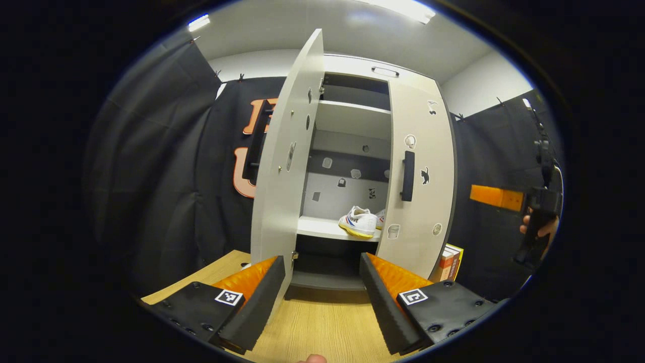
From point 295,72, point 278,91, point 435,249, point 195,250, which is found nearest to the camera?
point 295,72

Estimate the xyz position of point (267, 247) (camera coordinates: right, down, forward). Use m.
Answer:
(-0.081, 0.110, 0.217)

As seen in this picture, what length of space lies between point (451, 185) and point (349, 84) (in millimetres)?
619

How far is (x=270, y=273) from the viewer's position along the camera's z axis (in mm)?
110

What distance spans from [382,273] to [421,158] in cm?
45.4

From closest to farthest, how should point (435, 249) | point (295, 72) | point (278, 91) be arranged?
point (295, 72) → point (435, 249) → point (278, 91)

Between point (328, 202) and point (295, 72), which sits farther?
point (328, 202)

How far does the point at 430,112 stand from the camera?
0.445 metres

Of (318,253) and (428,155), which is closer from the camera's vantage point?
(428,155)

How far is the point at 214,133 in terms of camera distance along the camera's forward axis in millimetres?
794

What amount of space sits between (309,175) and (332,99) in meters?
0.480

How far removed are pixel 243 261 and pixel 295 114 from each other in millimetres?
855

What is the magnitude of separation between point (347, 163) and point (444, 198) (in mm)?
507

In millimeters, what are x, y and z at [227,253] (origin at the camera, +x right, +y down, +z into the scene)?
(-625, 522, 844)

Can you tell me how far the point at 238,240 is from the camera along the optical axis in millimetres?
849

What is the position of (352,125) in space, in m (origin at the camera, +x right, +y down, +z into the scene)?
(0.147, -0.305, 0.693)

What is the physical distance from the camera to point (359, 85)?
57.7cm

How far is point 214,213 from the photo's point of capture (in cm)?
81.2

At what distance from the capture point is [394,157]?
16.99 inches

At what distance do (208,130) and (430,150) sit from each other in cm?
113.2

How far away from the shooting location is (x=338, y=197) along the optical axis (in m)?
0.794

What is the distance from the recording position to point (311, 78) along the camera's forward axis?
313 millimetres

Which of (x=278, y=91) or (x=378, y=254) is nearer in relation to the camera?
(x=378, y=254)
